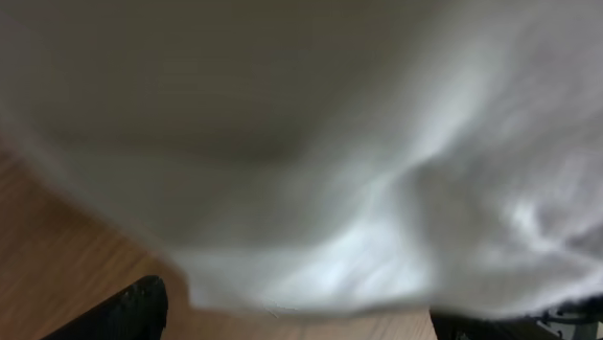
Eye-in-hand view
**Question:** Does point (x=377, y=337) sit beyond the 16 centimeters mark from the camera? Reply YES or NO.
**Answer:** YES

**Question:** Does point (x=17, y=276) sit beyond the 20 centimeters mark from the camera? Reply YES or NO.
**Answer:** YES

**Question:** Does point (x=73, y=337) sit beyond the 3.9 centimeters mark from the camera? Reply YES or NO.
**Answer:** YES

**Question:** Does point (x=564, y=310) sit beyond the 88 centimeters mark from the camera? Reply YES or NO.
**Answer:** NO

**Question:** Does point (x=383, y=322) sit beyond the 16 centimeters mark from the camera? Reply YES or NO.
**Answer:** YES

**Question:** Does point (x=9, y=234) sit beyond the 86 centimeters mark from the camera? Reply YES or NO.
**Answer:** NO

